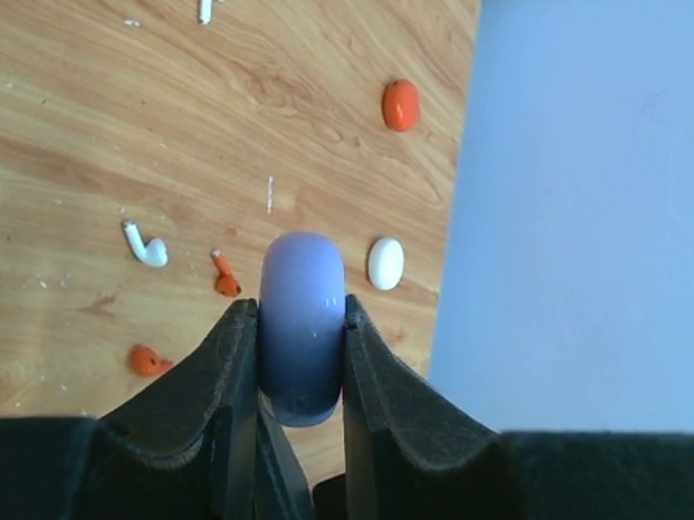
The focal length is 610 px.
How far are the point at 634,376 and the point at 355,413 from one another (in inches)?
28.93

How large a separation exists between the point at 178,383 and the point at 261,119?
1.111 ft

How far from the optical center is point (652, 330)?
73.8cm

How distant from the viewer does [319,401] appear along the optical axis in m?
0.14

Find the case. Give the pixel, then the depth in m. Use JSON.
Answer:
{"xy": [304, 285], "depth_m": 0.136}

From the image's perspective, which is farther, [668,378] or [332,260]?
[668,378]

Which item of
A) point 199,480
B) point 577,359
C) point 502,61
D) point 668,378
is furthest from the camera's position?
point 502,61

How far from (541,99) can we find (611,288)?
26.9 cm

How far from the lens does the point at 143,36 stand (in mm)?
314

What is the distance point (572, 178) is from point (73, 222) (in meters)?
0.67

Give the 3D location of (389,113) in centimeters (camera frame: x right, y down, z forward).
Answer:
(3.9, -13.7, 57.1)

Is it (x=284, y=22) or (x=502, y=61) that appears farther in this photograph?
(x=502, y=61)

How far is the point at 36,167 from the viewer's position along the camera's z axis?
0.878ft

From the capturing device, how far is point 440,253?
750 mm

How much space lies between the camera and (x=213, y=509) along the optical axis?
83mm

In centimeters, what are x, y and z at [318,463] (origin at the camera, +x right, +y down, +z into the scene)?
(-2.6, 17.8, 53.2)

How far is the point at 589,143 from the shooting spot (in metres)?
0.80

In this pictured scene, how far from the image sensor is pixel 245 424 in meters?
0.11
